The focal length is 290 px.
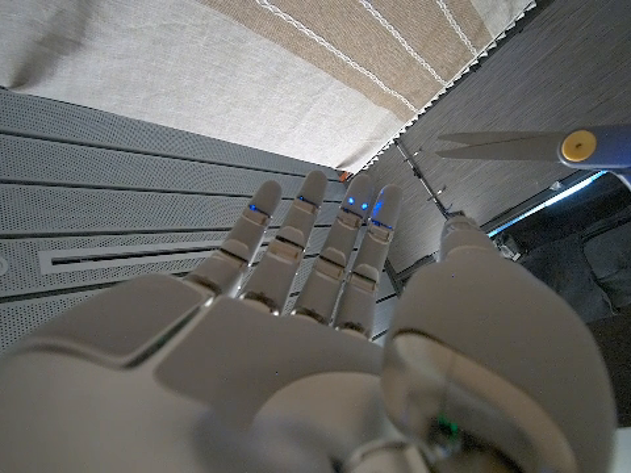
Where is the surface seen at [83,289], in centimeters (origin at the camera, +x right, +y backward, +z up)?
(-79.8, -110.8, -17.4)

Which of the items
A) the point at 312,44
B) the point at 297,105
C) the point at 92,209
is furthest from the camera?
the point at 92,209

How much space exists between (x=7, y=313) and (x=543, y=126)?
7.768 ft

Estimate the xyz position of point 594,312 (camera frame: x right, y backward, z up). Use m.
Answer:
(1.103, -1.030, -0.275)

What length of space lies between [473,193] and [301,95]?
149.0 cm

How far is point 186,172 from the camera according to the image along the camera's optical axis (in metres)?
1.596

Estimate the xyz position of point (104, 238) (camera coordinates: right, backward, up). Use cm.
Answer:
(-80.4, -122.6, -1.0)

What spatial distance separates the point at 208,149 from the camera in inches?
69.57

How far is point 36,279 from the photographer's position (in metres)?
1.049

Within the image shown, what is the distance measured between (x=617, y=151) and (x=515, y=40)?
1.888 m

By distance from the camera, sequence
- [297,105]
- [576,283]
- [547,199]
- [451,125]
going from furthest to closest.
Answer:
[451,125]
[547,199]
[576,283]
[297,105]

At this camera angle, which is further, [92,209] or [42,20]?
[92,209]

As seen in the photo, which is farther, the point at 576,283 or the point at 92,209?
the point at 92,209

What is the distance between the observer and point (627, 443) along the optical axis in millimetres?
1290

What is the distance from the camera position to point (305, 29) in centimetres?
62.9

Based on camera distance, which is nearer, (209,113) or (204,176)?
(209,113)

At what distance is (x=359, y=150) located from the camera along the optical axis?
3.556 ft

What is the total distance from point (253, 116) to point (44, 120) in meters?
1.076

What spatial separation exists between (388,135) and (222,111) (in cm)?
59.4

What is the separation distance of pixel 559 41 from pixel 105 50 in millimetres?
1922

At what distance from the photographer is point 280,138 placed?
88.3 centimetres

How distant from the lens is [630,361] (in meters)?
1.303

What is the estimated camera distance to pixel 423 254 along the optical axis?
2092mm
